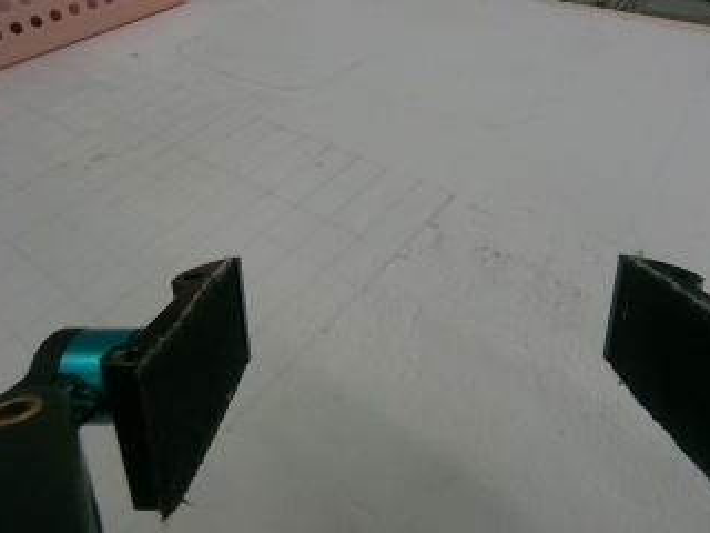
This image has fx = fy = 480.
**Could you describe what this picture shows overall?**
Two black gripper fingers reach in from the left and right over a mostly empty white surface marked with faint lines and smudges. Part of a pink item with round holes shows in the top left corner, and the left finger's mount has a shiny teal part.

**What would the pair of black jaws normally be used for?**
Gripping and picking up objects

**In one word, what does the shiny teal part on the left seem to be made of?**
Metal

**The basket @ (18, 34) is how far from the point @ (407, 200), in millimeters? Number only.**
343

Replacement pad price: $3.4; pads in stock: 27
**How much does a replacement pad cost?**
$3.4

